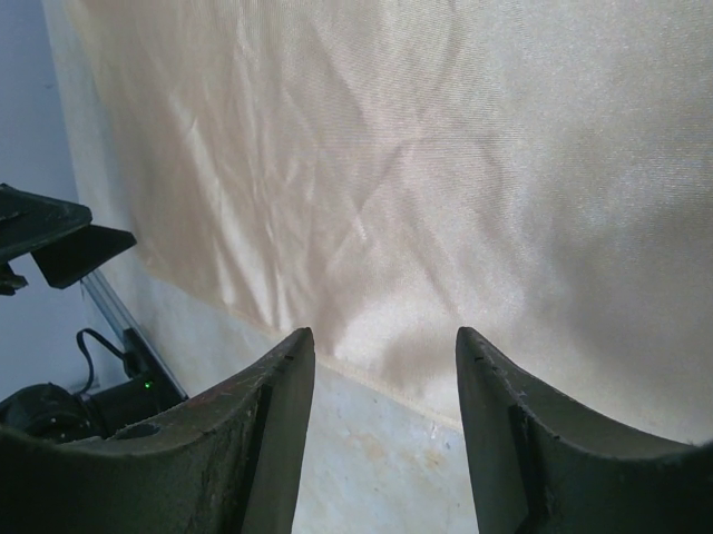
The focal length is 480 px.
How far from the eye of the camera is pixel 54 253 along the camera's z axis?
0.431 m

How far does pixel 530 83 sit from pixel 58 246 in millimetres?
423

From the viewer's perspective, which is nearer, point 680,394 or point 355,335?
point 680,394

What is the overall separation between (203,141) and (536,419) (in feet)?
0.993

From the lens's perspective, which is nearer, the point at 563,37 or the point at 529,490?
the point at 529,490

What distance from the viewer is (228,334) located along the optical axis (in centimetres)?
38.1

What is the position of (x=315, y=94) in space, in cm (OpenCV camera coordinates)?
(-1.8, -8.0, 22.4)

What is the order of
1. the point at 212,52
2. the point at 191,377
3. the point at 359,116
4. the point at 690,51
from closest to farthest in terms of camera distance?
the point at 690,51, the point at 359,116, the point at 212,52, the point at 191,377

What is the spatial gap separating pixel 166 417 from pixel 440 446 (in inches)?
6.45

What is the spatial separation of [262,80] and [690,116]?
20.3 cm

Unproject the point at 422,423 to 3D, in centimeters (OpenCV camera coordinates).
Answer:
(3.2, 7.4, 22.5)

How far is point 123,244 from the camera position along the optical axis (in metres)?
0.443

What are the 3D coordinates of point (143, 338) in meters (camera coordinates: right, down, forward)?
(-0.252, 0.086, 0.593)

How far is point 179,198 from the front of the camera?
386mm

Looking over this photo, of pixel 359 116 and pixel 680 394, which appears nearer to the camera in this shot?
pixel 680 394

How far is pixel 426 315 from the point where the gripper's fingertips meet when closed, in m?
0.060

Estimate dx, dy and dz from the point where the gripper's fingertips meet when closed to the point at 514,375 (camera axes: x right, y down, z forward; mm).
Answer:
(25, 2, -47)

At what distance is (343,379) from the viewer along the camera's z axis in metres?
0.269

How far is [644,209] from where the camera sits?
0.414 ft

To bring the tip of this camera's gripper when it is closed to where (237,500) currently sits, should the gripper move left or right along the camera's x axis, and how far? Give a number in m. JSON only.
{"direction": "left", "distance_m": 0.028}

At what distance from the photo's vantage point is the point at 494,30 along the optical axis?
148 mm

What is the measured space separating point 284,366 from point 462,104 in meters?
0.110

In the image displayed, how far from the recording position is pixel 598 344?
0.147 meters

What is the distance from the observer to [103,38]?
16.89 inches

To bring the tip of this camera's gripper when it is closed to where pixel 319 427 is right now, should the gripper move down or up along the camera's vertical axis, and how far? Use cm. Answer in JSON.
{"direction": "down", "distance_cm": 8.0}

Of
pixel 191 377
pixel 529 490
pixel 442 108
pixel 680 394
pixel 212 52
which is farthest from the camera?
pixel 191 377

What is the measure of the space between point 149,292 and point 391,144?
402mm
